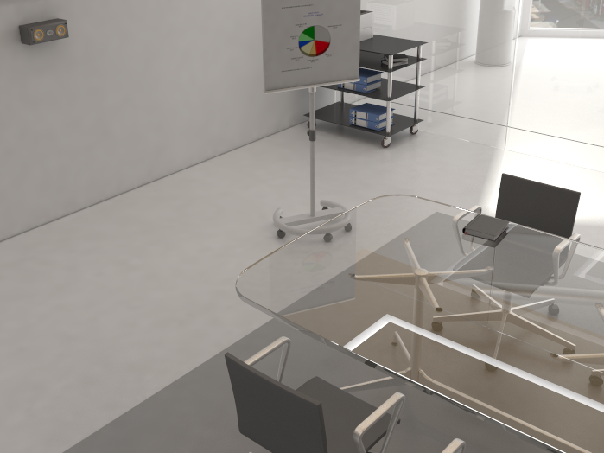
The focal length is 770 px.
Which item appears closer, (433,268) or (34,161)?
(433,268)

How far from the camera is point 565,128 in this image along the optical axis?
20.7ft

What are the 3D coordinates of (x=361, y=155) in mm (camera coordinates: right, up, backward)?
(517, 620, -6654)

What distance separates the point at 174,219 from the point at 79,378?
6.10 ft

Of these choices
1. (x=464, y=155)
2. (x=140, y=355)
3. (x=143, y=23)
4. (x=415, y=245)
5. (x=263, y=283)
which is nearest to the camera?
(x=263, y=283)

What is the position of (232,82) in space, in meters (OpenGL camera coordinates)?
(-0.60, 1.25, -6.56)

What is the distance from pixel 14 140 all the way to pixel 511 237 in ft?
10.9

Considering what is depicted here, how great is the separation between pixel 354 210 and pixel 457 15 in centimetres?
332

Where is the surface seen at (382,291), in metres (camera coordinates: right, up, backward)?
(0.33, -0.27, -3.22)

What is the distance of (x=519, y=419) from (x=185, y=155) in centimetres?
438

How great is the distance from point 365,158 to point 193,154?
148cm

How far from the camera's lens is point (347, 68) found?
495 cm

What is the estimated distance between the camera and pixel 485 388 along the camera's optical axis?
8.70 ft

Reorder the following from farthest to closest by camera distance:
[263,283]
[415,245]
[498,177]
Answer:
[498,177] > [415,245] > [263,283]

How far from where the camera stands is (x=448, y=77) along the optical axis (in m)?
6.84

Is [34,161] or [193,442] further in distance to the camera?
[34,161]

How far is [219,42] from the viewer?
6311 mm

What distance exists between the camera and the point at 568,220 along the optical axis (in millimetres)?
3970

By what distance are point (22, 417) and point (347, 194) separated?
3060mm

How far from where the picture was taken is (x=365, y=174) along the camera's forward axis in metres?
6.27

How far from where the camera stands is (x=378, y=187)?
19.8 feet

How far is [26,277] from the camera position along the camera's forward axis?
4787 millimetres

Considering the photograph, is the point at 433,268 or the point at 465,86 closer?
the point at 433,268
